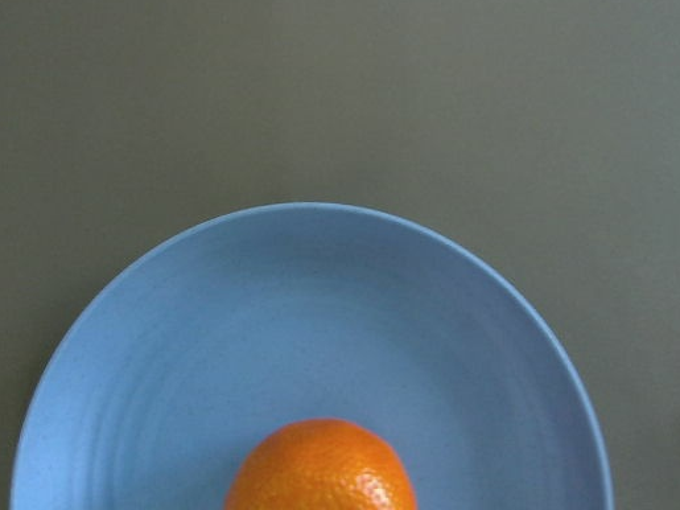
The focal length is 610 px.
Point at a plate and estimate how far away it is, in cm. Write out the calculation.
Position in the image: (289, 313)
Opposite edges: (53, 356), (568, 356)
Apparent span = 568 − 53 = 515 px
True span ≈ 20.4 cm
Depth = focal length × true span / apparent span = 610 × 20.4 / 515 = 24.2 cm
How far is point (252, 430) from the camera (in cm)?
26.3
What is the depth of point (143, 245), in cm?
28.1
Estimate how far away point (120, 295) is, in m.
0.250
